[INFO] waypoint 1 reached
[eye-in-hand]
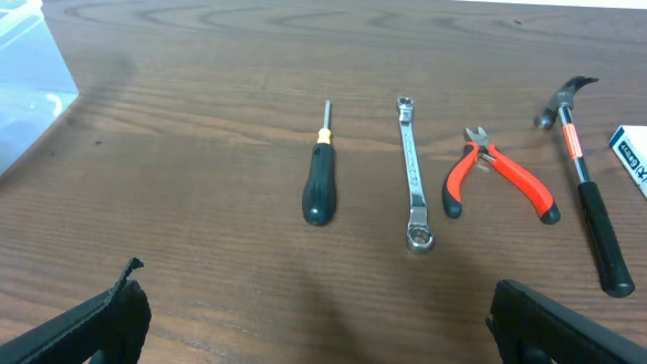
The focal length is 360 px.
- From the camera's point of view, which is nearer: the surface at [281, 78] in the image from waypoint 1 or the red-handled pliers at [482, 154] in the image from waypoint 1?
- The red-handled pliers at [482, 154] in the image from waypoint 1, by the look of it.
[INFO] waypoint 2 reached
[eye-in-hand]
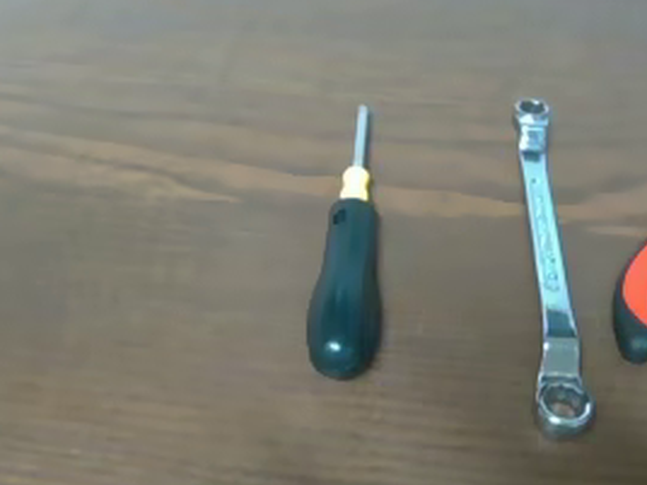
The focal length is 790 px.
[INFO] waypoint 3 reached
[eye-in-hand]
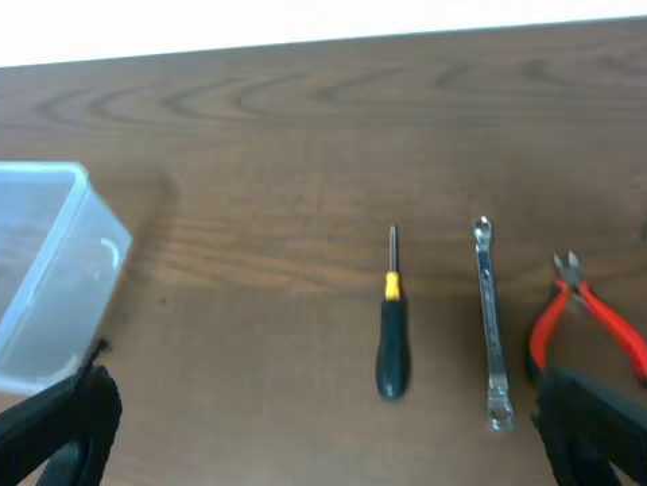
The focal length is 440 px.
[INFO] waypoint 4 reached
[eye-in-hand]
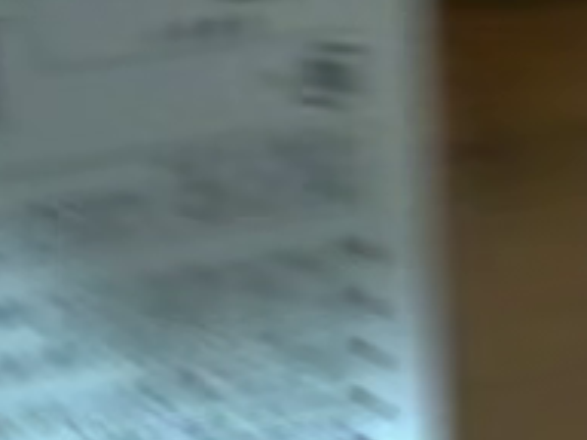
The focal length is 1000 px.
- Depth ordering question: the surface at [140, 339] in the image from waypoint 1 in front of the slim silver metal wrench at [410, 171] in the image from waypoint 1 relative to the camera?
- yep
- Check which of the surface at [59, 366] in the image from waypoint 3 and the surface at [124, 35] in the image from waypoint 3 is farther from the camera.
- Looks like the surface at [124, 35] in the image from waypoint 3.
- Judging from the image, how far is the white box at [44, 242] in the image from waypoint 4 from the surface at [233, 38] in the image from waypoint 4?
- About 2.7 centimetres, straight-line.
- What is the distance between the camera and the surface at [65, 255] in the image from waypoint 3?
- 34.8 centimetres.
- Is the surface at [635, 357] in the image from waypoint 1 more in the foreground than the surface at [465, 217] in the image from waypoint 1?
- yep
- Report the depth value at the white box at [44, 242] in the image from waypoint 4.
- Looks like 9.3 centimetres.
